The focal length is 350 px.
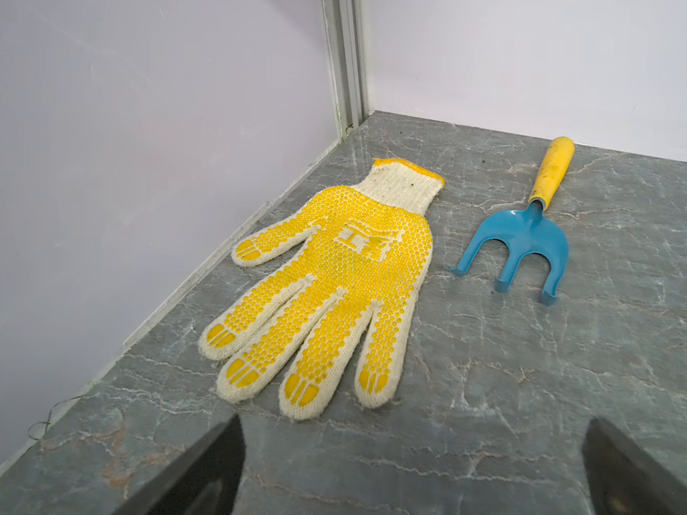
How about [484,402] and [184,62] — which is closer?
[484,402]

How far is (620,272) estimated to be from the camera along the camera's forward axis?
228mm

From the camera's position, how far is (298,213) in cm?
31.5

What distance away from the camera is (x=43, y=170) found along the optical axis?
0.784 ft

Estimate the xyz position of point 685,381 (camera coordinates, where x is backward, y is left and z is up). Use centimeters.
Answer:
(-17.2, -19.8, -6.8)

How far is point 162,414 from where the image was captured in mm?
219

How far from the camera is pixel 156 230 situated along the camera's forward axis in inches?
11.96

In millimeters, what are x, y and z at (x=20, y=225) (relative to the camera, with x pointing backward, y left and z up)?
(-236, 182, 18)

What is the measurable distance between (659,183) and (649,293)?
5.92 inches

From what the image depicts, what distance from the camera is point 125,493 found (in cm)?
19.4

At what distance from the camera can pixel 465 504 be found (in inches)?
6.28

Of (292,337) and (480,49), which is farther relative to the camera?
(480,49)

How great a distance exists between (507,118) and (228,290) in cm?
36.3

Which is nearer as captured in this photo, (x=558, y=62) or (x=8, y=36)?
(x=8, y=36)

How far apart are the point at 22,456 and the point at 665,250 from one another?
1.406ft

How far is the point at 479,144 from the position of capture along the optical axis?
1.236 ft

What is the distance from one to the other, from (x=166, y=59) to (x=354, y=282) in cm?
21.0

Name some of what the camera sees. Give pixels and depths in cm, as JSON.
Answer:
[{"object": "blue hand rake", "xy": [526, 239], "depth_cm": 25.2}, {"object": "yellow dotted glove", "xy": [328, 283], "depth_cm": 25.9}]
